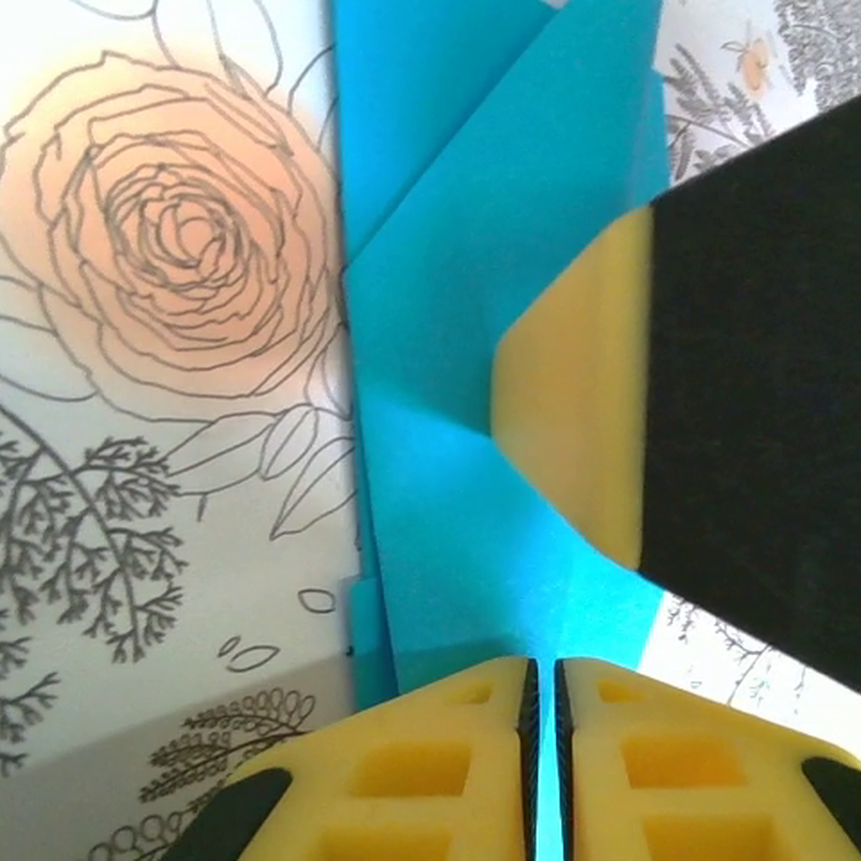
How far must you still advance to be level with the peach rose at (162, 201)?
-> 11 millimetres
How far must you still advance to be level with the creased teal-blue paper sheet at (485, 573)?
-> 18 millimetres
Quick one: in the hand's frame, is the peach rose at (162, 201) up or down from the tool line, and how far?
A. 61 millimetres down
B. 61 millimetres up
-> B.
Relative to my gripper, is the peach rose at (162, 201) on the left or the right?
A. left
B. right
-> A.
